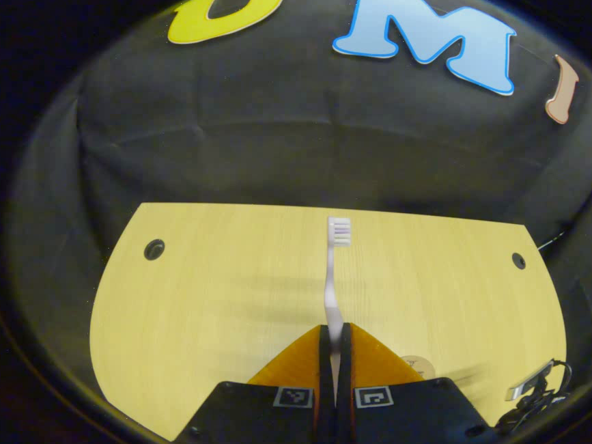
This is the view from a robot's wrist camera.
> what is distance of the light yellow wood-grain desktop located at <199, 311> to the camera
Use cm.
The light yellow wood-grain desktop located at <199, 311> sits about 31.9 cm away.
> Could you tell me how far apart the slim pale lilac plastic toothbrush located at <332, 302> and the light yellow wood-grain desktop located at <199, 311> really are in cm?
About 28.1 cm apart.
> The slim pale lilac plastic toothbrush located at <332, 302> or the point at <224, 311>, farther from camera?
Probably the point at <224, 311>.
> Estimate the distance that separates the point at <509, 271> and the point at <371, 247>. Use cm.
About 39.5 cm, straight-line.
